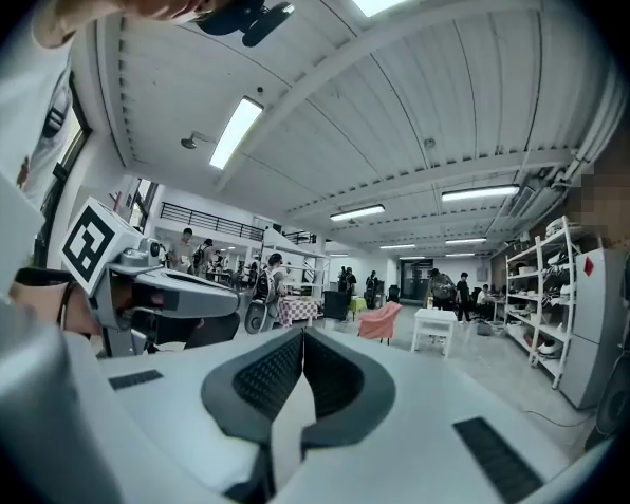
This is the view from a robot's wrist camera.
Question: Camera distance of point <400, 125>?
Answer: 137.8 cm.

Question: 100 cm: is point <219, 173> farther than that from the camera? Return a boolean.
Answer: True

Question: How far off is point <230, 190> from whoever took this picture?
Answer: 317.9 cm.

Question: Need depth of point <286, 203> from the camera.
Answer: 370.8 cm.

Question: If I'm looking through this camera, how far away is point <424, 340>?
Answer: 284.6 cm.

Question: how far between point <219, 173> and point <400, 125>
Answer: 291.4 cm.

